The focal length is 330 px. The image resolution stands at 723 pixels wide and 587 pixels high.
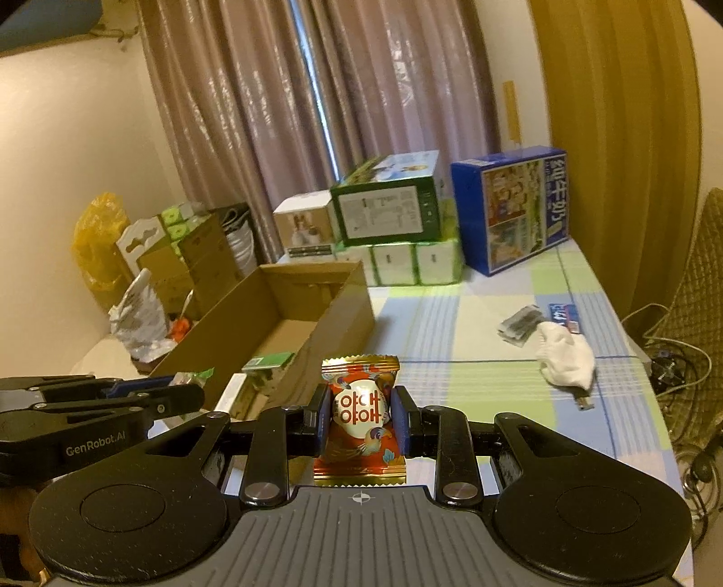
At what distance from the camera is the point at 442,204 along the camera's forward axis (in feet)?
2.12

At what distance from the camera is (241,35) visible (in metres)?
1.23

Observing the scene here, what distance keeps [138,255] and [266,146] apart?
0.86 metres

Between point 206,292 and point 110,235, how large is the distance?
608 millimetres

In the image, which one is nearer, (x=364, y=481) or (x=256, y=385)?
(x=364, y=481)

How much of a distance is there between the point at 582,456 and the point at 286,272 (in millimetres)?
590

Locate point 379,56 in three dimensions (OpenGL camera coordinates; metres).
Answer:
(0.087, 1.177, -1.227)

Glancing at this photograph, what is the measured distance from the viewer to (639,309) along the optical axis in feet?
2.62

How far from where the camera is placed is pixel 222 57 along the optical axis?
129.9 cm

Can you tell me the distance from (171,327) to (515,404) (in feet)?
4.24

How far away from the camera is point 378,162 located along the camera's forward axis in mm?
746

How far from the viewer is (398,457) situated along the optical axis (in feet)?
0.41

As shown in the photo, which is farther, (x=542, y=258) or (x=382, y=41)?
(x=382, y=41)

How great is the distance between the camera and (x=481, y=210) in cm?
58.6

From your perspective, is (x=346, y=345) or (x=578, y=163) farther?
(x=578, y=163)

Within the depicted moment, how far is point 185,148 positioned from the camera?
1717mm

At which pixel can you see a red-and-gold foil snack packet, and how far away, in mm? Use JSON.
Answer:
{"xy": [360, 420], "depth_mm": 130}

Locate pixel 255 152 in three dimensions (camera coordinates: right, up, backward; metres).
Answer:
(-0.563, 0.862, -1.619)
